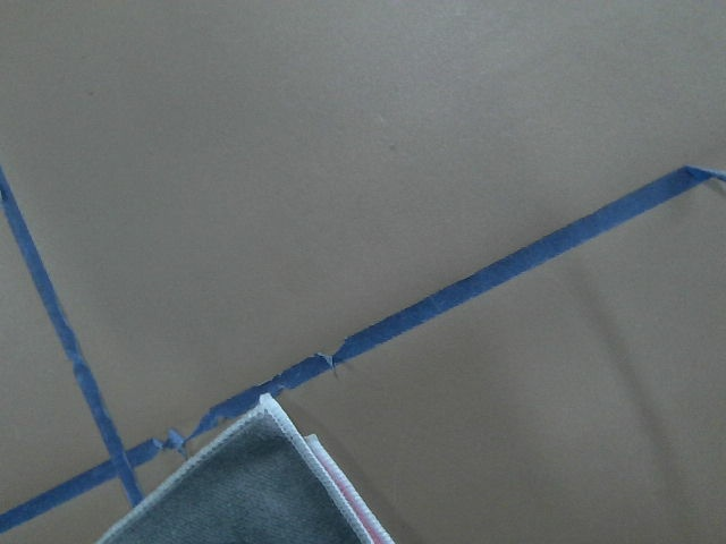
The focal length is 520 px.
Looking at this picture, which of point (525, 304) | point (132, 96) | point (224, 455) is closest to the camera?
point (525, 304)

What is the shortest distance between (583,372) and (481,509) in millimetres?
78

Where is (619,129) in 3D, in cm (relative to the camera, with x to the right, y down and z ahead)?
(11.2, -6.2, 23.0)

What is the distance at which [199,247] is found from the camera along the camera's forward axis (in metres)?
0.273

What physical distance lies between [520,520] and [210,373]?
164mm

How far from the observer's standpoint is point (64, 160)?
292 mm

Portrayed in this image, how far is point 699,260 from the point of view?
0.222 metres

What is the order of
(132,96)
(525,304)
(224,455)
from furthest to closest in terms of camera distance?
(132,96)
(224,455)
(525,304)

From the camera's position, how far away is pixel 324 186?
259mm

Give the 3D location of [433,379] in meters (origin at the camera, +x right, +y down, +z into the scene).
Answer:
(0.032, 0.051, 0.245)

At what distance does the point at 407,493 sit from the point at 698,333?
0.480 feet

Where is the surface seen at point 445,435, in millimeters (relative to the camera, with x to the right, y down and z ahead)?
(38, 77, 244)

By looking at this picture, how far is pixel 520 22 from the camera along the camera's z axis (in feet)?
0.788

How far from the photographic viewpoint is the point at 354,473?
253 millimetres

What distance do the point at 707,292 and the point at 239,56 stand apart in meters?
0.246

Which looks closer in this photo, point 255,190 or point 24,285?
point 255,190

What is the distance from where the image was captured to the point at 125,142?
284mm

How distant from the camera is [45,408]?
291mm

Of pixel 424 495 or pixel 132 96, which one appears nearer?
pixel 424 495

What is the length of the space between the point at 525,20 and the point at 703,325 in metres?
0.156

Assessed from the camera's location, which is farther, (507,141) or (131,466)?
(131,466)

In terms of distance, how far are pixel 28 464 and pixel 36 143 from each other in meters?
0.181

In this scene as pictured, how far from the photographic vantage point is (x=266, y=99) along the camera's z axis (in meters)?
0.267
